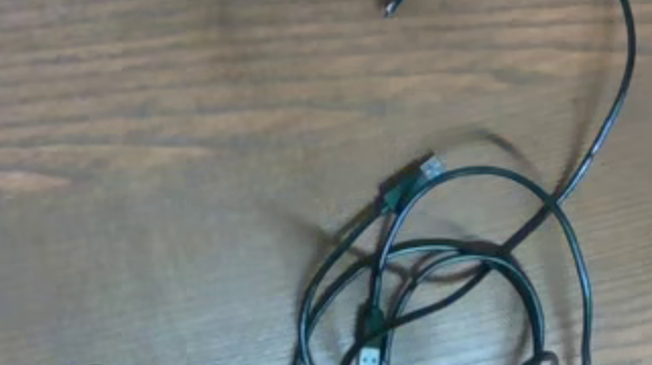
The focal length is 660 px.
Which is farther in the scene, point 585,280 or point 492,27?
point 492,27

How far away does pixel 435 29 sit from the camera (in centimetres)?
38.9

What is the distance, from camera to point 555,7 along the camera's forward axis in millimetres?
392

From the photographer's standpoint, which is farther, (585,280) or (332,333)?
(332,333)

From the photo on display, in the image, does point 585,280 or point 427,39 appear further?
point 427,39

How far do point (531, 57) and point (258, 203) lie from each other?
0.183 metres

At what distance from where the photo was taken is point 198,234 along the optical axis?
377mm

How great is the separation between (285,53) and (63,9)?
0.388ft

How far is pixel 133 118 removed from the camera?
38.2 centimetres

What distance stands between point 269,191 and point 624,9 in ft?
0.807

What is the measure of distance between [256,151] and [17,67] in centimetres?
13.0

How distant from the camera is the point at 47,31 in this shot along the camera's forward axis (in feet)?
1.260

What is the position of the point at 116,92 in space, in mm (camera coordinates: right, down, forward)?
(-110, -49, 382)

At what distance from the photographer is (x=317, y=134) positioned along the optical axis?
1.256 ft

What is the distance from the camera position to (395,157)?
382mm

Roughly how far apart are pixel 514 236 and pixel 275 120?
15.4 cm

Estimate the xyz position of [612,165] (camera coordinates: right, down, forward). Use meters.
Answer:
(0.177, -0.011, 0.385)

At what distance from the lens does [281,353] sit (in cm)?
37.3

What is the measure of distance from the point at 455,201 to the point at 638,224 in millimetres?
117

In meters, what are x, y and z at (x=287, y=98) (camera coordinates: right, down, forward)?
(-0.020, -0.048, 0.384)

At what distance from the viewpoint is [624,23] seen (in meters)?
0.392
